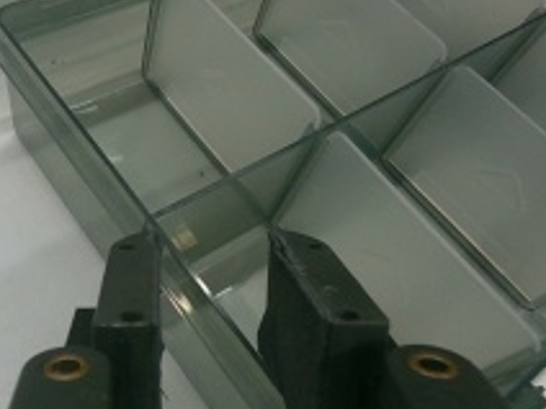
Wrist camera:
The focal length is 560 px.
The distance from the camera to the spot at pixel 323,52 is 0.189 m.
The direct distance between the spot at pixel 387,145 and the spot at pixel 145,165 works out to 0.075 m.
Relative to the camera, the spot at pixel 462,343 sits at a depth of 0.129 m.
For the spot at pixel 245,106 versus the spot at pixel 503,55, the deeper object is the spot at pixel 503,55.
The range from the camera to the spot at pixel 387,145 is 0.183 m.
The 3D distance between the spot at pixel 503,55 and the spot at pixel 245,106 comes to 0.089 m.
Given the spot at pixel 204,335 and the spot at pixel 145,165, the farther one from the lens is the spot at pixel 145,165.
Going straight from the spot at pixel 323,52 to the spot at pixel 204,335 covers 0.125 m.
